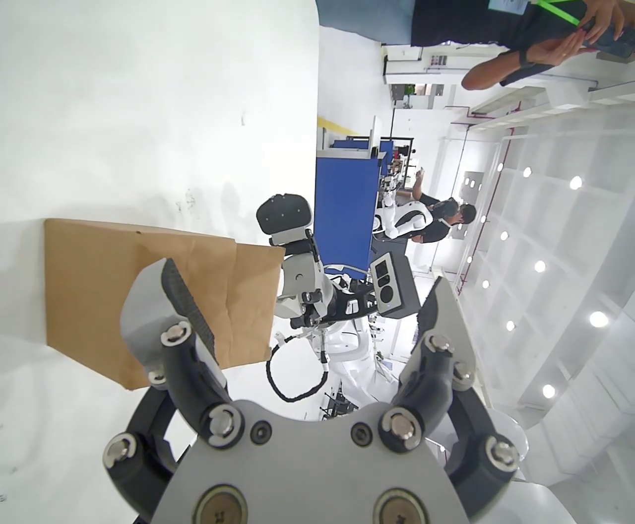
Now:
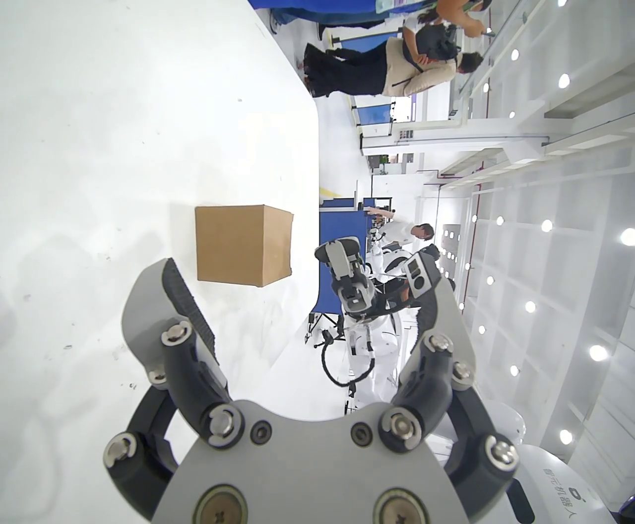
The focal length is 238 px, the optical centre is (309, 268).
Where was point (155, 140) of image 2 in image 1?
out of view
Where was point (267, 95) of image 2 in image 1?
out of view
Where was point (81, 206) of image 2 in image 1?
out of view
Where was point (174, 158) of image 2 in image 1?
out of view
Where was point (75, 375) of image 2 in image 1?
out of view
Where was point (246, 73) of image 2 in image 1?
out of view
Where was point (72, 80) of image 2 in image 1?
out of view
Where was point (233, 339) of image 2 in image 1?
hidden
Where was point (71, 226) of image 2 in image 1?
out of view
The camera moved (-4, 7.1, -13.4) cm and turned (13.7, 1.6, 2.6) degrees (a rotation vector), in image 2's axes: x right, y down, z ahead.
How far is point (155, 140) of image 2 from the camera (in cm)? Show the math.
In image 1: out of view, so can't triangulate
Depth ≈ 19.7 cm
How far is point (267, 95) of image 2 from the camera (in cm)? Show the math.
In image 1: out of view, so can't triangulate
Depth ≈ 38.7 cm
